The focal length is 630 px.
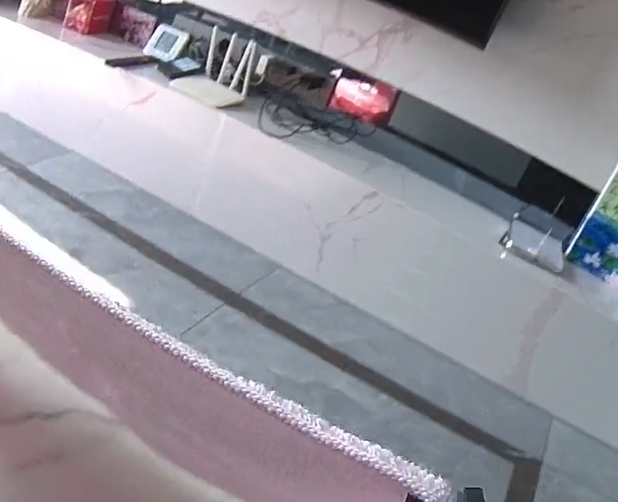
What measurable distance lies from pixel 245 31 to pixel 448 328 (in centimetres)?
100.8

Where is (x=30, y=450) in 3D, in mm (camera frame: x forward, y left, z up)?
(450, 226, -144)

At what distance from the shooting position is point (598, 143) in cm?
138.9

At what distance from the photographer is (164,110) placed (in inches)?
65.03

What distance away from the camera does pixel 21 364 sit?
525 mm

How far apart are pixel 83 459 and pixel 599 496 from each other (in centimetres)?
111.7

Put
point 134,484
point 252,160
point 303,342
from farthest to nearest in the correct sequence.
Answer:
point 252,160
point 303,342
point 134,484

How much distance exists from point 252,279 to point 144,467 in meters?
1.060

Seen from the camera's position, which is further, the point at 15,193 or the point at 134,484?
the point at 15,193

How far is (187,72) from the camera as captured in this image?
1758 millimetres

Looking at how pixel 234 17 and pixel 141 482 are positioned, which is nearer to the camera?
pixel 141 482

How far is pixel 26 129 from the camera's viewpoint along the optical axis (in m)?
1.887

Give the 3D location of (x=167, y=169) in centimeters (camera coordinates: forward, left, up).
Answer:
(169.0, 38.7, 22.6)

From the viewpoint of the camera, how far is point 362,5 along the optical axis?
5.172ft

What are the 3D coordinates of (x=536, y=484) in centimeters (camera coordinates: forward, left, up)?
(115.8, -45.1, -46.8)

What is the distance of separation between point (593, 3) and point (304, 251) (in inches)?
36.25

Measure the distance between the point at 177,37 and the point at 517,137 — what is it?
1038mm

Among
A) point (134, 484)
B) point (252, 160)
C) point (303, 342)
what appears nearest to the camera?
point (134, 484)

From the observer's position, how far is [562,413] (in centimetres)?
136.4

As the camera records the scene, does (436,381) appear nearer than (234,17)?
Yes

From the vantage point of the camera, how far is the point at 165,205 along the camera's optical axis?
171.7 cm

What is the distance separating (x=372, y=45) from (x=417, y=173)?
0.360 m

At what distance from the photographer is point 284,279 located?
1.565 m
